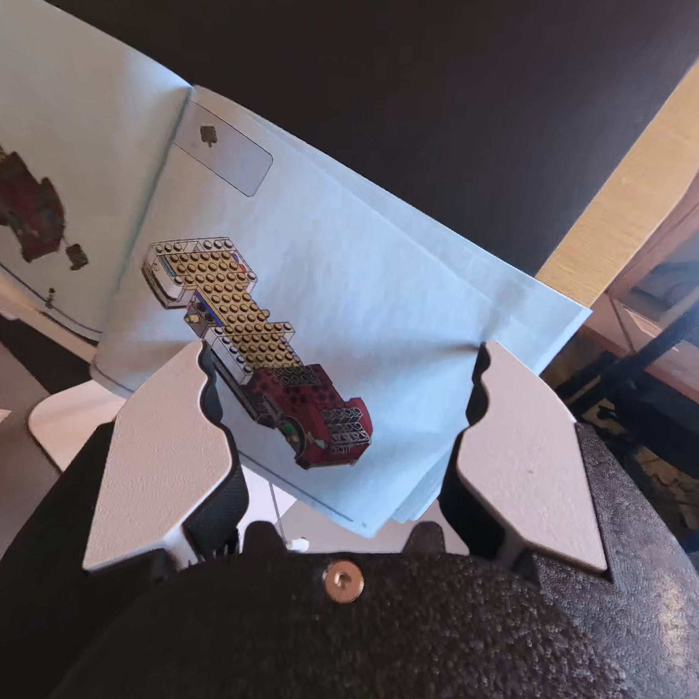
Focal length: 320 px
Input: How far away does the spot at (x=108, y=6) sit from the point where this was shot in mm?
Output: Approx. 140mm.
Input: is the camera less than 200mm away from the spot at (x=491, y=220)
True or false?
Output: True.
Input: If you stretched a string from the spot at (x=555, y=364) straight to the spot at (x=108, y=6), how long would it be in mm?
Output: Approx. 2888mm.
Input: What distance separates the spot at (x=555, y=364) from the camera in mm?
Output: Approx. 2479mm.
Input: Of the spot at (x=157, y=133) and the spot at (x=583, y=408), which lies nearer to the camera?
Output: The spot at (x=157, y=133).
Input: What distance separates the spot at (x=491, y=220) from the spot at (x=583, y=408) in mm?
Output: Approx. 1343mm.
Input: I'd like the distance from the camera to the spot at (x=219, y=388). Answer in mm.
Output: Approx. 148mm.
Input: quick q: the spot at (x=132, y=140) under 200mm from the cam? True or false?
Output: True.
